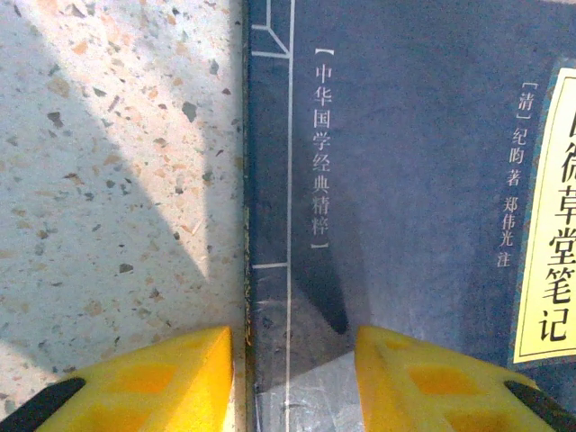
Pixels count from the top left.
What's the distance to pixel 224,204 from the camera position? About 88 millimetres from the camera.
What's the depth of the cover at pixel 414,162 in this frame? About 91 millimetres from the camera.
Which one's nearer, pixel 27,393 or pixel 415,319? pixel 27,393
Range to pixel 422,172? It's 92 millimetres away.
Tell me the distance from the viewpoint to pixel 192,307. Its depth is about 89 millimetres.
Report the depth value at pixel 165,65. I'd estimate 79 millimetres.
